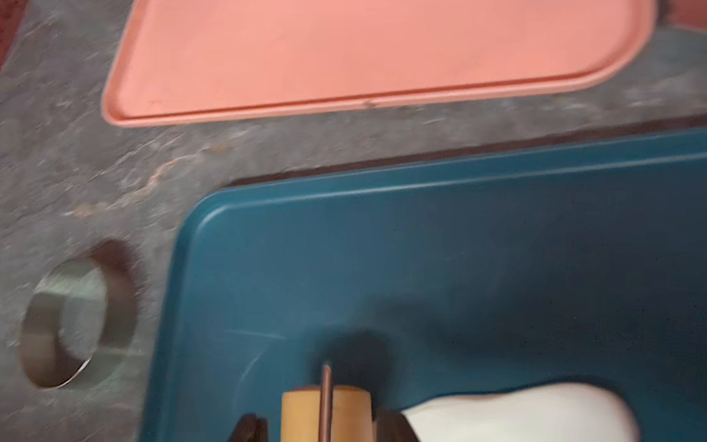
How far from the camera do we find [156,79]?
1.114 feet

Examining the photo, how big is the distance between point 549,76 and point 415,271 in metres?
0.117

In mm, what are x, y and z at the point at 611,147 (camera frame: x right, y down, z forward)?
(114, -31, 198)

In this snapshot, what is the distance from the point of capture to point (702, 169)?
189mm

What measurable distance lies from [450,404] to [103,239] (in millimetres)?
271

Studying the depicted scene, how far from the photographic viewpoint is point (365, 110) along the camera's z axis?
261mm

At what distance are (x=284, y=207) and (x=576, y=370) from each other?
0.542 feet

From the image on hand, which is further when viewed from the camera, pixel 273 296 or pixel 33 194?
pixel 33 194

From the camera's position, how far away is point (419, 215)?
22.5 cm

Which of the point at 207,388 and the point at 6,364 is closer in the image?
the point at 207,388

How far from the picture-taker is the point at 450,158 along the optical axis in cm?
23.4

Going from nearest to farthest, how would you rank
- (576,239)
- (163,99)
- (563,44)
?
(576,239), (563,44), (163,99)

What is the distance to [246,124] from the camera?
294mm

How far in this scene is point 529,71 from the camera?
8.98 inches

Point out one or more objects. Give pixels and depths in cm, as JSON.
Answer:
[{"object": "blue tray", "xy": [636, 234], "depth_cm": 19.1}]

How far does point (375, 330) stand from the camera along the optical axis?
0.708 feet

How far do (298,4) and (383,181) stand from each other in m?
0.157

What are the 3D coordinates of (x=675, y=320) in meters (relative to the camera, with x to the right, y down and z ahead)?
(0.124, 0.036, 0.178)
